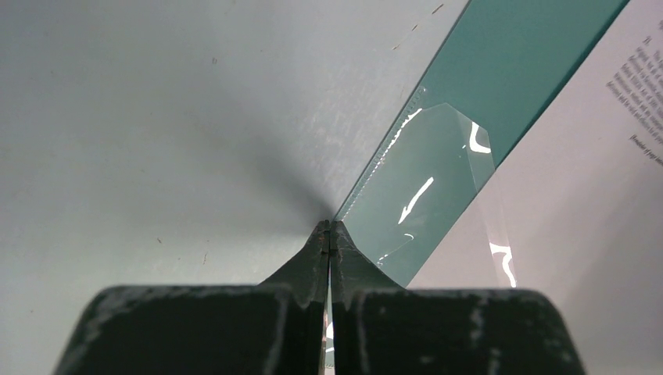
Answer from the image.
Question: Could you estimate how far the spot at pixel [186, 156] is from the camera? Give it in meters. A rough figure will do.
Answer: 0.12 meters

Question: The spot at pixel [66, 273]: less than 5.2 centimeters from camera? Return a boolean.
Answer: False

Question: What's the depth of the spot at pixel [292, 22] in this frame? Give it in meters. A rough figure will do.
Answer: 0.11 meters

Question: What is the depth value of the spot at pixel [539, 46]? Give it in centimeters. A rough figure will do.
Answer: 14 centimeters

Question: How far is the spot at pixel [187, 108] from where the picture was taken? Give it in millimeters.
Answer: 109 millimeters

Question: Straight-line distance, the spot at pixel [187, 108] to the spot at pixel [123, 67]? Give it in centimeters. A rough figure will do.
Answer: 2 centimeters

